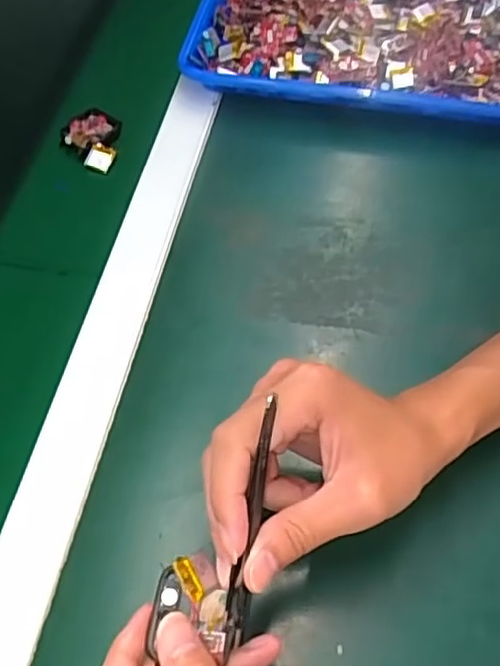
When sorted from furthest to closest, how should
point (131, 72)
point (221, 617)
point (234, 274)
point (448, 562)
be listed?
point (131, 72)
point (234, 274)
point (448, 562)
point (221, 617)

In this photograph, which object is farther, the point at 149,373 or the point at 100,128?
the point at 100,128

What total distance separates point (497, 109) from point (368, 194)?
123 millimetres

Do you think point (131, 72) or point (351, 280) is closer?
point (351, 280)

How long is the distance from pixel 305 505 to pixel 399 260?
24.0 cm

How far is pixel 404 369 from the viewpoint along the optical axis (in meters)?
0.435

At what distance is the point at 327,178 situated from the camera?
534mm

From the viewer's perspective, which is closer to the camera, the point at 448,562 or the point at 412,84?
the point at 448,562

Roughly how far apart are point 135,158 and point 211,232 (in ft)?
0.374

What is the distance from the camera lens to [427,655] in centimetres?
33.1

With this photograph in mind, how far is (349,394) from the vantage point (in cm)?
30.0

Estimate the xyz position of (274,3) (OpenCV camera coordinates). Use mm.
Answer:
(22, -288, 598)

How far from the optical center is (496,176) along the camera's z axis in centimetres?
52.8

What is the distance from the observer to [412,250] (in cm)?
48.2

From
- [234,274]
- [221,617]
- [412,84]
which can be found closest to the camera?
[221,617]

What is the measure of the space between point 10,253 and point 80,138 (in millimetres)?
124

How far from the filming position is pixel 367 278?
1.536 ft

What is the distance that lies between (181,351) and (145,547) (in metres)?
0.131

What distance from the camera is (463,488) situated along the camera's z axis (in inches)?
14.58

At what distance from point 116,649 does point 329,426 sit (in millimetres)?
133

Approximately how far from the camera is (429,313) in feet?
1.475

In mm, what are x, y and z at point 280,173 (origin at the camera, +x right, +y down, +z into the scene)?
(25, -127, 540)

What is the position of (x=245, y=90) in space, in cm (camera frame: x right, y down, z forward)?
(-0.4, -20.1, 56.2)
